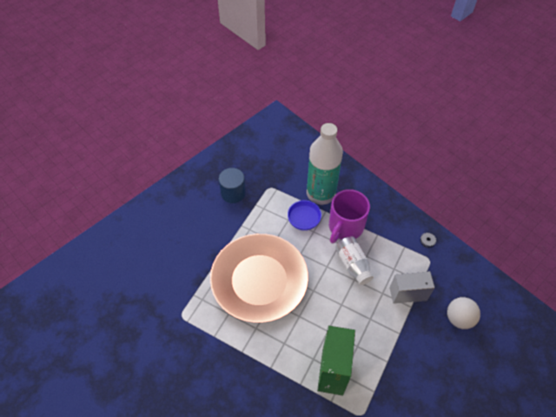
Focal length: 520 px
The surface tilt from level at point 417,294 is 90 deg.
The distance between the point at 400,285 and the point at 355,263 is 94 mm.
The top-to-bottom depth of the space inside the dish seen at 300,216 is 13 mm.
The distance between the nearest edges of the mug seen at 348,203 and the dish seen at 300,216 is 17 mm.
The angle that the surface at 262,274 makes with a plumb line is 90 deg.
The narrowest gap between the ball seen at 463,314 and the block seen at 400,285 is 38 mm.
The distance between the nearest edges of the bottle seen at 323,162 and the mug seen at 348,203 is 28 mm.
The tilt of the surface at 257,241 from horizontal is 24 deg.
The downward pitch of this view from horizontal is 57 deg.
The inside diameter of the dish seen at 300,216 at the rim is 67 mm.
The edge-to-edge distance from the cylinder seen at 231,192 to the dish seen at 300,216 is 104 mm.
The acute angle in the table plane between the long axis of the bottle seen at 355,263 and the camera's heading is 23 deg.
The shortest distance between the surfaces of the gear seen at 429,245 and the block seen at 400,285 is 84 mm.
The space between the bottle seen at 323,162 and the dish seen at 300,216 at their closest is 12 mm.
